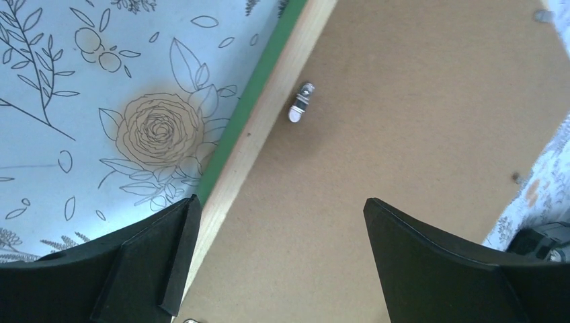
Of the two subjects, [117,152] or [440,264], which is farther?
[117,152]

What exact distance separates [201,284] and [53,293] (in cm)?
14.5

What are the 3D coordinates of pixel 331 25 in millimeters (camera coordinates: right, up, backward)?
(25, 79, -163)

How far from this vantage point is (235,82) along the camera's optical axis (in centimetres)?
15.4

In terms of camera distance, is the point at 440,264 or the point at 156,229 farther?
the point at 156,229

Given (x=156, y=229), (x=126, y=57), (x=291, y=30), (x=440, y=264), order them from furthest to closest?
(x=291, y=30) → (x=126, y=57) → (x=156, y=229) → (x=440, y=264)

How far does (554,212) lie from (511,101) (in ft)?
1.465

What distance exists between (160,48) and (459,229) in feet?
1.268

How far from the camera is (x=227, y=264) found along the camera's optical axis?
0.193 m

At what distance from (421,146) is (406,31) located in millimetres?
103

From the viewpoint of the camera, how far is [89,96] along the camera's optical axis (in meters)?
0.124

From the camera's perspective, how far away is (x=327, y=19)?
162mm

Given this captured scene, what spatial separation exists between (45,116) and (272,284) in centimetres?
17.8

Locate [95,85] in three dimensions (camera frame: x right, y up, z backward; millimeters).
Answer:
(-83, 34, -124)

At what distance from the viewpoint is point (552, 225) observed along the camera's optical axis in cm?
55.6

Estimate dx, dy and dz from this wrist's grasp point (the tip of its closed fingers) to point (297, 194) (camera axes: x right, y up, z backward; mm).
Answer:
(10, -2, -52)

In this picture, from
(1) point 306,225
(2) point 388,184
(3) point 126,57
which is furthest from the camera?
(2) point 388,184

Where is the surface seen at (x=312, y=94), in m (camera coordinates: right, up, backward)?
(0.016, 0.042, -0.175)

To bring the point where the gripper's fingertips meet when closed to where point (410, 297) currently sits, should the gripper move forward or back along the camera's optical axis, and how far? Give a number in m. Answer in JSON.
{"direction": "back", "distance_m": 0.053}

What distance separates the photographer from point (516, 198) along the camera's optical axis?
0.440 metres

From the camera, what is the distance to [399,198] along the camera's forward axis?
0.268m

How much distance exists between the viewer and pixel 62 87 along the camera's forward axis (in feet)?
0.389

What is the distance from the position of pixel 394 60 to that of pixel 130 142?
17.2 centimetres

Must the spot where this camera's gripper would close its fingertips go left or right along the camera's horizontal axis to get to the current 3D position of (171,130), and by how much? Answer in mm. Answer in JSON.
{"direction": "left", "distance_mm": 57}

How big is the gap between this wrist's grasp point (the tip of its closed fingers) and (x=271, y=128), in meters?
0.045

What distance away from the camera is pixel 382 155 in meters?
0.233
